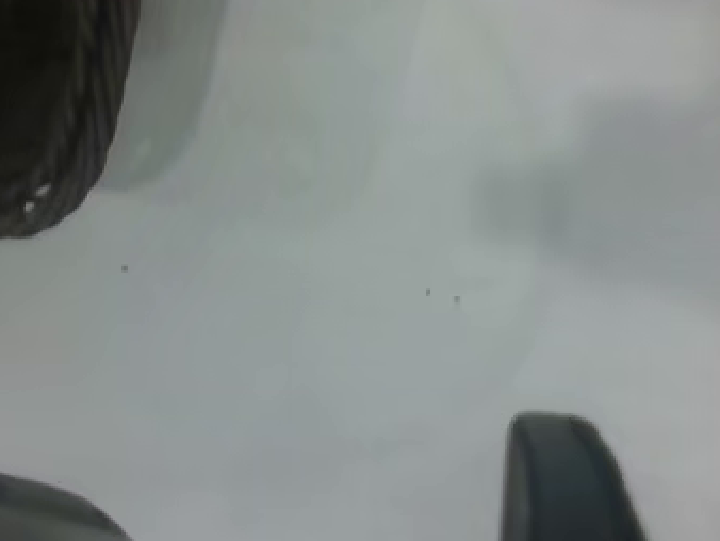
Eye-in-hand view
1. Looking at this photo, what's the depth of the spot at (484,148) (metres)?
0.430 metres.
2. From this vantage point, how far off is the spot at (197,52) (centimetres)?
43.5 centimetres.
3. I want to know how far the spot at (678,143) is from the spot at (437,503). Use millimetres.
146 millimetres.
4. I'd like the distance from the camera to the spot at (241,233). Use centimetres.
44.6 centimetres.
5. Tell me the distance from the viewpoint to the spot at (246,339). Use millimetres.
453 millimetres.
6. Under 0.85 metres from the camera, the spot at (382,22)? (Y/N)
Y.
